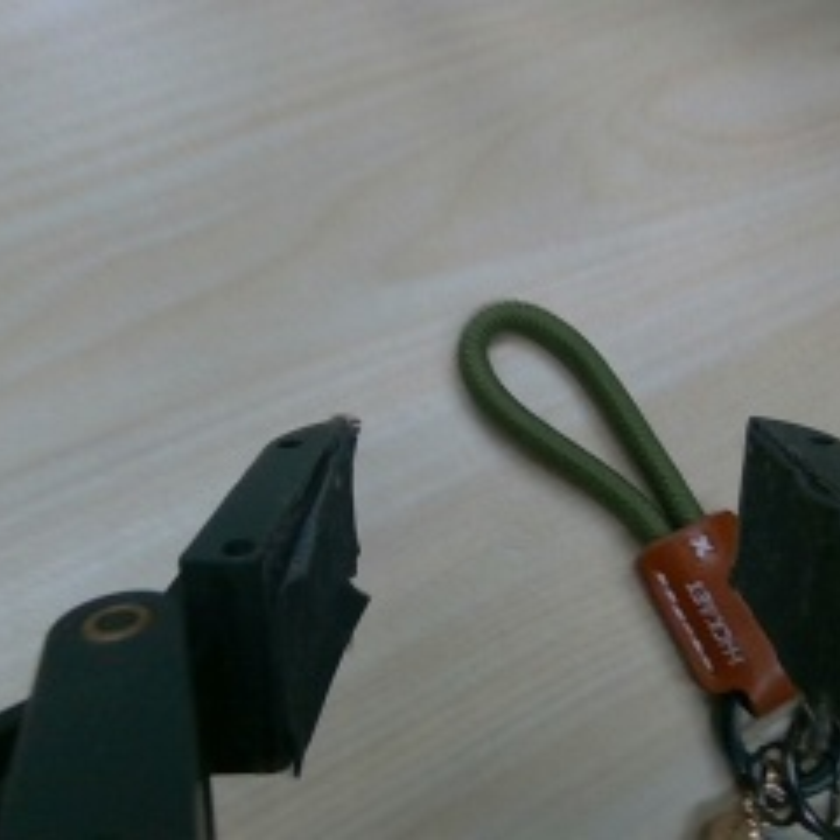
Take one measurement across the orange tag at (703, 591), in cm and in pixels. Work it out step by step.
Real size ~ 3.4 cm
Edge pixels: (682, 530), (739, 695)
Size in pixels = sqrt((739 - 682)**2 + (695 - 530)**2) = 175 px
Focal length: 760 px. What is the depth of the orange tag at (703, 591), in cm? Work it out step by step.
Depth = focal length * real size / size in pixels = 760 * 3.4 / 175 = 14.8 cm
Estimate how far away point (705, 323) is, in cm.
18.7
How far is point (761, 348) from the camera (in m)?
0.19
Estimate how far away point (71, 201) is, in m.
0.17
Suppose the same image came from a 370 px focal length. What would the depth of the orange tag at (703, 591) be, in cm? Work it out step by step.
Depth = focal length * real size / size in pixels = 370 * 3.4 / 175 = 7.2 cm
